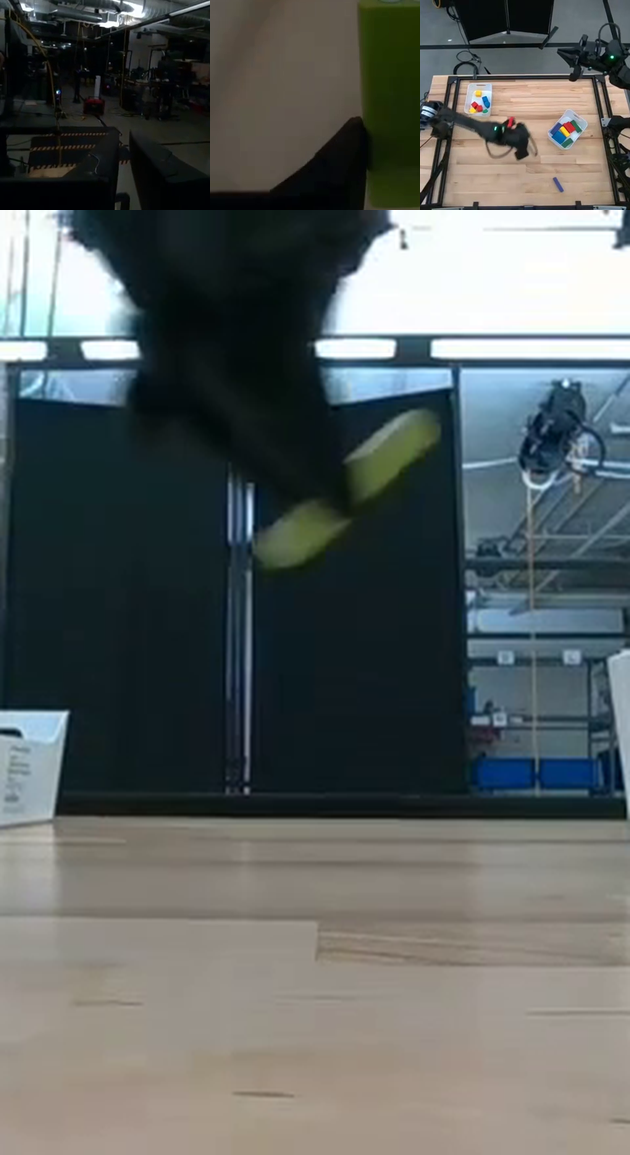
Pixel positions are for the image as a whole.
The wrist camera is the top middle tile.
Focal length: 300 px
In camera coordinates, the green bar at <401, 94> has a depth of 8.4 cm.
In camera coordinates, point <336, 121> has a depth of 24.0 cm.
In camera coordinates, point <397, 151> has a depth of 9.4 cm.
